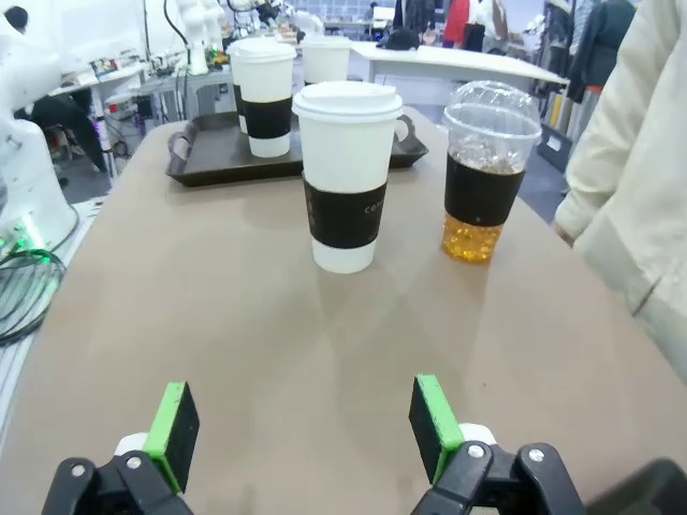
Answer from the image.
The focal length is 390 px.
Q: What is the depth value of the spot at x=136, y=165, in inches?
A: About 23.1 inches.
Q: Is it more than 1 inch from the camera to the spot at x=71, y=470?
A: Yes.
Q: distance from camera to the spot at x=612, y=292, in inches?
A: About 14.1 inches.
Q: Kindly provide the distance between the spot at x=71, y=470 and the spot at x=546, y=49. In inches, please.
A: About 174.6 inches.
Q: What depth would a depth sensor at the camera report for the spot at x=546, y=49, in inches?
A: About 125.5 inches.
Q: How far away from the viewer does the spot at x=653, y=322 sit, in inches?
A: About 12.7 inches.
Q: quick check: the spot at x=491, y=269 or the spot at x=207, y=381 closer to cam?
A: The spot at x=207, y=381.
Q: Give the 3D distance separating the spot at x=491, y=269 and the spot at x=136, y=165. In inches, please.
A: About 22.6 inches.
